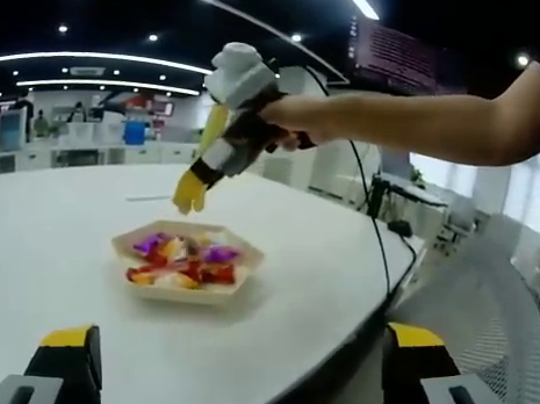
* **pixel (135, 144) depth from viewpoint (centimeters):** 227
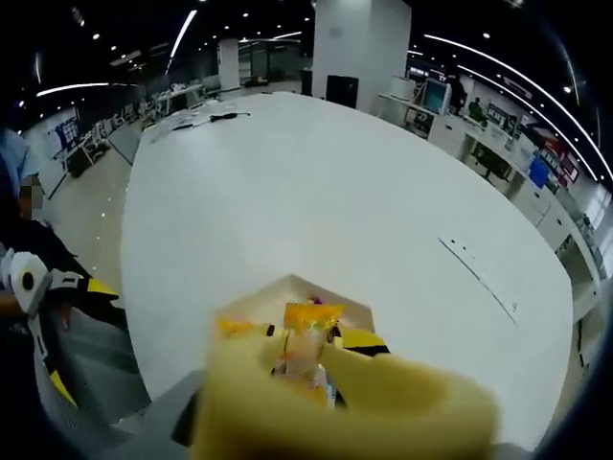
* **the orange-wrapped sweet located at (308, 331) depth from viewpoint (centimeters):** 11
